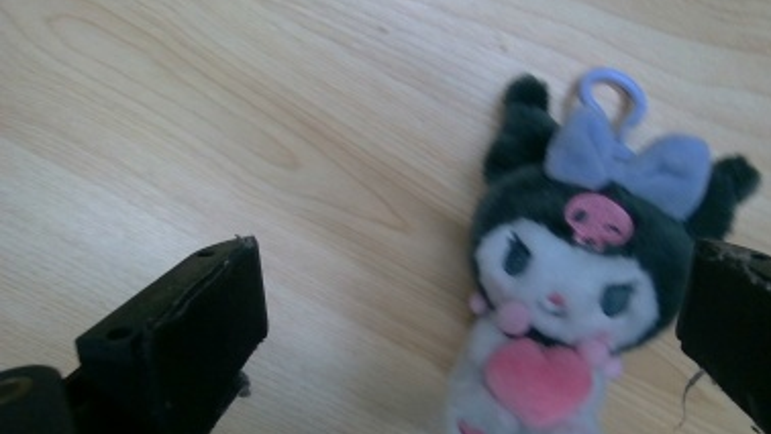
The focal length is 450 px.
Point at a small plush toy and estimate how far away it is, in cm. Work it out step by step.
Location: (596, 210)
Edge pixels: (474, 226), (661, 329)
Span in the image = √((661 − 474)² + (329 − 226)²) = 213 px
Physical span ≈ 6.5 cm
Distance = focal length × physical span / span in the image = 450 × 6.5 / 213 = 13.7 cm
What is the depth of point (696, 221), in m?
0.146
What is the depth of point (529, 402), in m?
0.127
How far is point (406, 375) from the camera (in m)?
0.177
